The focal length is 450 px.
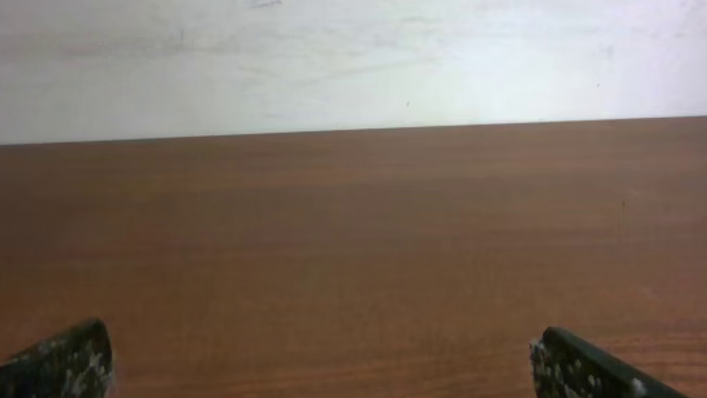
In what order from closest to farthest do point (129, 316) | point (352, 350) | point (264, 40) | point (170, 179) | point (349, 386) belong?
point (349, 386) → point (352, 350) → point (129, 316) → point (170, 179) → point (264, 40)

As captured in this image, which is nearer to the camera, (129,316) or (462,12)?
(129,316)

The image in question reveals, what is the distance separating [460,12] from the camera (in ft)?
1.828

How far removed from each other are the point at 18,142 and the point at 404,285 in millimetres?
577

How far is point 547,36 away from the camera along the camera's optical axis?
582mm

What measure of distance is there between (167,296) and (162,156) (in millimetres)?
267

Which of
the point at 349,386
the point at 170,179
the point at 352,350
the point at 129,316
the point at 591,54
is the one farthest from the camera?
the point at 591,54

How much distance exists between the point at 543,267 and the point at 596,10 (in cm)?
38.6

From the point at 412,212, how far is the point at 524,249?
108 mm

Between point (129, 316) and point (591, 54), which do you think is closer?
point (129, 316)

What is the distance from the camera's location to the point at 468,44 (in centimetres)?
57.8

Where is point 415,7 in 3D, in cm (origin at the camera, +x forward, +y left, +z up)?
(54.8, -7.6, 23.7)

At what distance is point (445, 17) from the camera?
0.557 m

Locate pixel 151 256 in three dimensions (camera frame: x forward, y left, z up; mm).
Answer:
(386, 180, -51)

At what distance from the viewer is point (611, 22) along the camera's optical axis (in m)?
0.581

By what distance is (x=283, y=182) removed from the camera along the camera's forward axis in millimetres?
499

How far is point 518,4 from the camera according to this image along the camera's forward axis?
55.8 cm

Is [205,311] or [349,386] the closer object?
[349,386]

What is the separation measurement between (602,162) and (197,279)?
18.61 inches

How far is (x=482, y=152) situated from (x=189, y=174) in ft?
1.176

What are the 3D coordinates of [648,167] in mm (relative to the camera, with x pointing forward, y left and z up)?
(528, -342, 37)

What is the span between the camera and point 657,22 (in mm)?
586

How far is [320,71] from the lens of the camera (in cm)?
57.8
